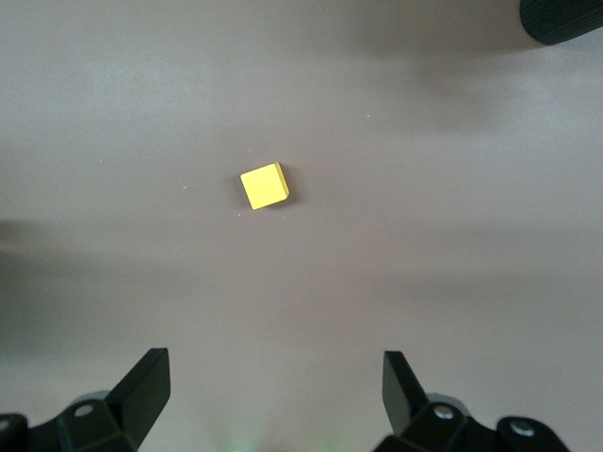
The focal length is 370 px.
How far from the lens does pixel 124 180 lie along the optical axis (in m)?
0.536

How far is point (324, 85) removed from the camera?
1.608 ft

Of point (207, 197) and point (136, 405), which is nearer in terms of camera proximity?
point (136, 405)

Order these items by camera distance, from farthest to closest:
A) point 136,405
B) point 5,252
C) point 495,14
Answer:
point 5,252, point 495,14, point 136,405

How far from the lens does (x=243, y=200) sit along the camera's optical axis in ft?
1.750

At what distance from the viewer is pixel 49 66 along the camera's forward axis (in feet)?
1.657

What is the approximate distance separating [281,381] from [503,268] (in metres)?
0.389

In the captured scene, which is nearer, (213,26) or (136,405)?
(136,405)

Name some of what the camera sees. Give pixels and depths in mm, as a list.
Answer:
- block (265, 185): 477 mm

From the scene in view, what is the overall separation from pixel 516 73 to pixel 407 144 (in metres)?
0.164

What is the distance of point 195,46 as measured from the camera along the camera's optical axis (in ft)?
1.602

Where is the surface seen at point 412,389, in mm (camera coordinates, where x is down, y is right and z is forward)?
(52, 35, 117)

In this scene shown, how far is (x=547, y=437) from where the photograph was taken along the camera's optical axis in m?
0.093

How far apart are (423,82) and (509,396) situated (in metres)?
0.505

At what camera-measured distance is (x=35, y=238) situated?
566 mm

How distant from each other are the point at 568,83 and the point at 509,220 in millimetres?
192

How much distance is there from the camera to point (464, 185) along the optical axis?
50.9 centimetres

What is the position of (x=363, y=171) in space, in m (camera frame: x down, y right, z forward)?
(-0.078, 0.083, 0.513)
